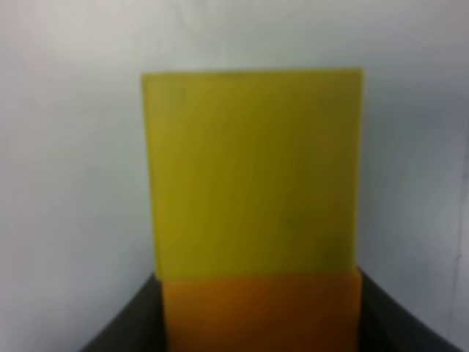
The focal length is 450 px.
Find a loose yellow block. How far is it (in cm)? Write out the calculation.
Pixel: (253, 172)
Endpoints: (150, 176), (356, 172)
Size in the image = sqrt((356 - 150)^2 + (176 - 172)^2) = 206 px
Actual size ≈ 4.2 cm
Depth = focal length * actual size / size in the image = 450 * 4.2 / 206 = 9.2 cm
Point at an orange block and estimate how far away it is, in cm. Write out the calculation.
Pixel: (260, 312)
Endpoints: (165, 322), (359, 310)
Size in the image = sqrt((359 - 165)^2 + (322 - 310)^2) = 194 px
Actual size ≈ 4.2 cm
Depth = focal length * actual size / size in the image = 450 * 4.2 / 194 = 9.7 cm
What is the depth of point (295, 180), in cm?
9.0
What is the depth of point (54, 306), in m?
0.128
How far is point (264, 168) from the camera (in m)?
0.089
